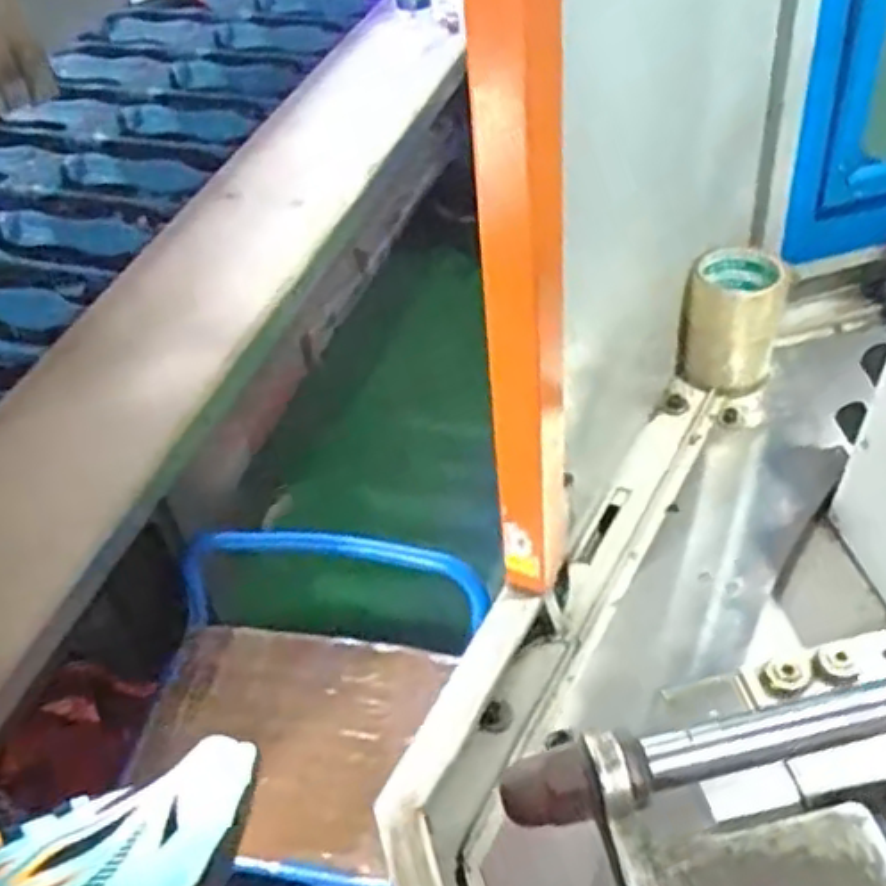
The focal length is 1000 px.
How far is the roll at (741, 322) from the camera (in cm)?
100.5
